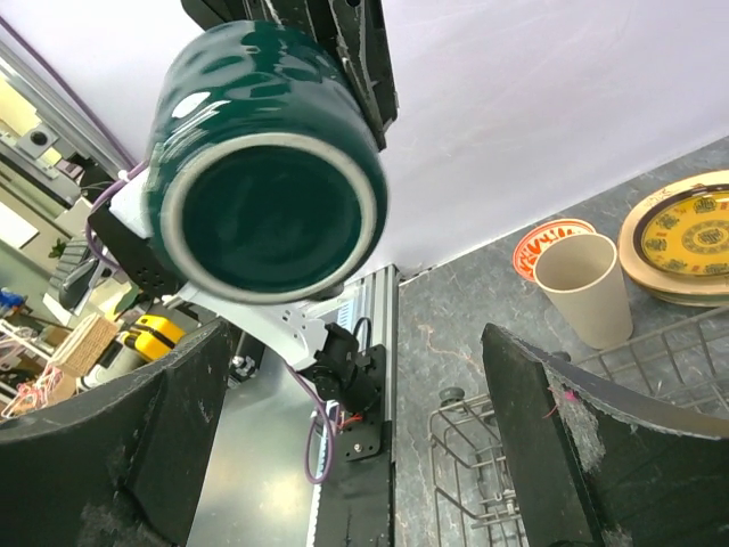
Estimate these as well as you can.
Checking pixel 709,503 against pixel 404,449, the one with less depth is pixel 709,503.
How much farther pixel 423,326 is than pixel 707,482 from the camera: 0.69m.
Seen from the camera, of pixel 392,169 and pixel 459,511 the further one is pixel 392,169.
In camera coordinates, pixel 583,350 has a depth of 0.55m.
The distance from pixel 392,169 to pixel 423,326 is 0.28m.
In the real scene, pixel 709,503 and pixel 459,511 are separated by 0.51m, point to point.
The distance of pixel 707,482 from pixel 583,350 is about 0.55m.
